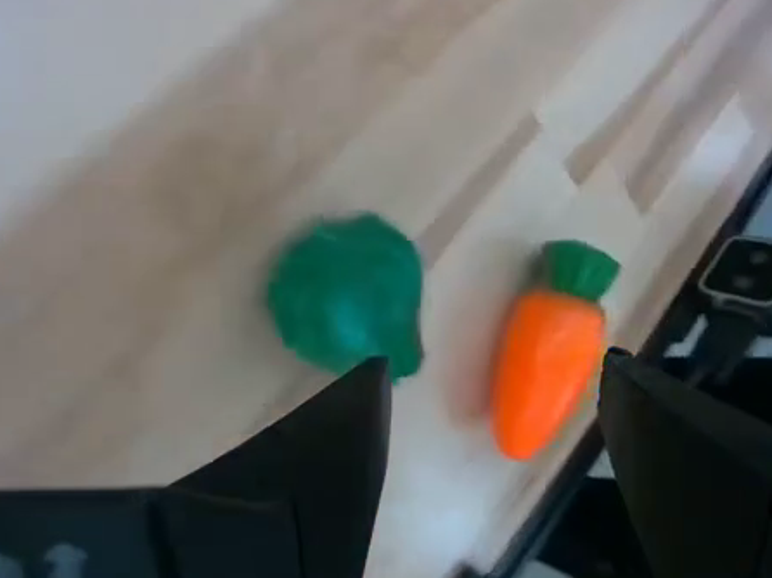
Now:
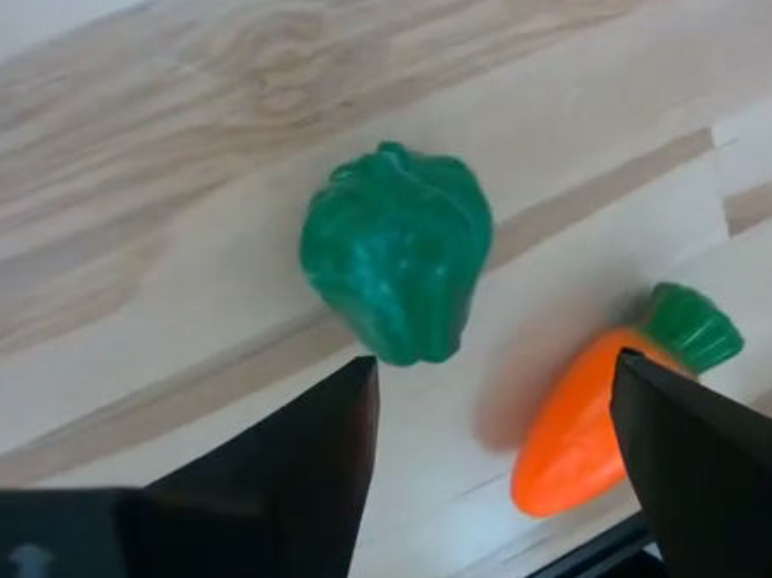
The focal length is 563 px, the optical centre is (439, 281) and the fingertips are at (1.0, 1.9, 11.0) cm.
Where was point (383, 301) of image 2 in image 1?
[364, 346]
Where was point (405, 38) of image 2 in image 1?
[290, 128]
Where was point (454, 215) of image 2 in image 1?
[387, 259]
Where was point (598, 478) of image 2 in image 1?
[559, 409]
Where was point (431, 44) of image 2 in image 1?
[311, 125]
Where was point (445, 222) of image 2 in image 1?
[384, 268]
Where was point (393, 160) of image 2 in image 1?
[326, 235]
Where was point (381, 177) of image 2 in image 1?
[323, 251]
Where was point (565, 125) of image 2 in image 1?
[432, 150]
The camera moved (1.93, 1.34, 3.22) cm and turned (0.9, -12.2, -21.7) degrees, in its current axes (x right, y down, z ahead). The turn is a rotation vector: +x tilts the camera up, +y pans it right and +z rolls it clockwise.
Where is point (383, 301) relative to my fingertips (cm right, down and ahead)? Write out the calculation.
Match in image 1: (364, 346)
Lens distortion: small
Without the rotation = (364, 346) rotated by (-0.9, 12.2, 21.7) degrees = (461, 344)
Disparity in x = 461 - 383 = 78 px
Pixels from centre = 461 - 439 = 22 px
Depth = (focal length * move right - pixels from centre * move ahead) / disparity = (563 * 1.93 - 22 * 3.22) / 78 = (1086.59 - 70.84) / 78 = 1015.75 / 78 = 13.0 cm
Right of the camera = (x - centre x) * depth / focal length = (383 - 439) * 13.0 / 563 = -1.3 cm
Down from the camera = (y - centre y) * depth / focal length = (301 - 281) * 13.0 / 563 = 0.5 cm
From the fingertips = (right, down, depth) - fingertips = (-1.3, 0.5, 13.0) - (1.0, 1.9, 11.0) = (-2.3, -1.4, 2.0) cm
Between the fingers? no
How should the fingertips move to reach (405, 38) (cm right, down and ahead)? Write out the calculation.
Match in image 1: (290, 128)
Lens distortion: small
Without the rotation = (290, 128) rotated by (-0.9, 12.2, 21.7) degrees = (474, 120)
Disparity in y = 120 - 38 = 82 px
Pixels from centre = 120 - 281 = -161 px
Depth = (focal length * move down - pixels from centre * move ahead) / disparity = (563 * 1.34 - (-161) * 3.22) / 82 = (754.42 - (-518.42)) / 82 = 1272.84 / 82 = 15.5 cm
Right of the camera = (x - centre x) * depth / focal length = (405 - 439) * 15.5 / 563 = -0.9 cm
Down from the camera = (y - centre y) * depth / focal length = (38 - 281) * 15.5 / 563 = -6.7 cm
From the fingertips = (right, down, depth) - fingertips = (-0.9, -6.7, 15.5) - (1.0, 1.9, 11.0) = (-1.9, -8.6, 4.5) cm
Between the fingers? no
